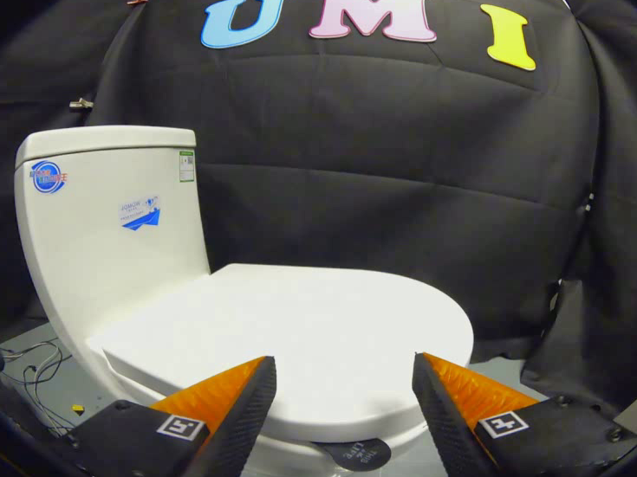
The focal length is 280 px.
Not the pixel distance, the real one: how far is the tank near (x=110, y=222) from point (x=458, y=112)? In centimeters, please. 80.0
distance from camera to point (x=400, y=193)? In centimeters, please. 71.2
How long would a straight line from point (x=453, y=238) to point (x=496, y=422) be? In centimeters, please. 73.7
If you stretched a string from point (x=400, y=193) straight to point (x=237, y=160), how long would it be? In centimeters, please. 46.6
